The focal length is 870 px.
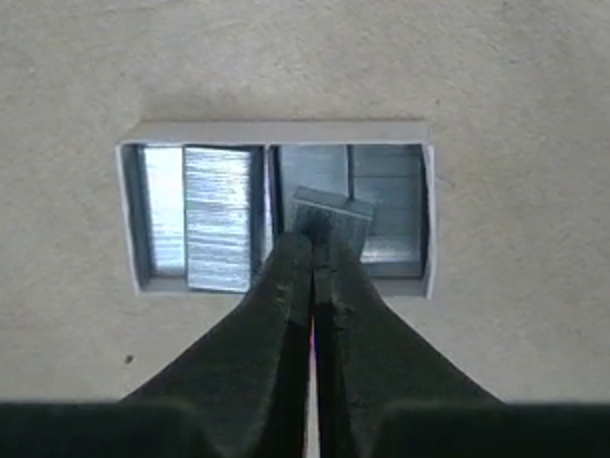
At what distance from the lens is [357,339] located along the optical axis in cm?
9.6

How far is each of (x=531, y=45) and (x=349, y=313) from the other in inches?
2.69

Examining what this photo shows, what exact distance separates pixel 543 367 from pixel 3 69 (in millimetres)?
119

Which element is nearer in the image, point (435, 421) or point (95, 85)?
point (435, 421)

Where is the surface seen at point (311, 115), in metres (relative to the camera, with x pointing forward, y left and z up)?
(0.158, -0.001, 0.021)

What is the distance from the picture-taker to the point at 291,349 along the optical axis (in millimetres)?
94

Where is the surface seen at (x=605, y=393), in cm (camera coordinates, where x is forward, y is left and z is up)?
(17.3, -5.9, -3.2)

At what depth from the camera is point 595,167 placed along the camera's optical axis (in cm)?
15.5

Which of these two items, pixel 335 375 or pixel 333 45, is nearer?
pixel 335 375

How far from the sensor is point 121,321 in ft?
0.598

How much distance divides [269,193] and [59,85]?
0.147 feet

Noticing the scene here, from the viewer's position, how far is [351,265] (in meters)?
0.126

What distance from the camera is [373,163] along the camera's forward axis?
0.156 metres

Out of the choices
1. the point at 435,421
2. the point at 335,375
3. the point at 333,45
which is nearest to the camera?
the point at 435,421

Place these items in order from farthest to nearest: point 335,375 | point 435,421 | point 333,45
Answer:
point 333,45, point 335,375, point 435,421

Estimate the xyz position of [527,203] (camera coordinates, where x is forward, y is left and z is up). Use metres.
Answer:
(0.159, -0.041, 0.005)

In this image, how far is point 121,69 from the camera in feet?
0.524

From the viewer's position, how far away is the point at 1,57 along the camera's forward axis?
0.162 metres

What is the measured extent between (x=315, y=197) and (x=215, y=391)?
0.080m

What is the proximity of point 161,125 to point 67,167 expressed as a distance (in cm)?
2.2

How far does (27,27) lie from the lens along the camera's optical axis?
0.159m

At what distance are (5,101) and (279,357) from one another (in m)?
0.099
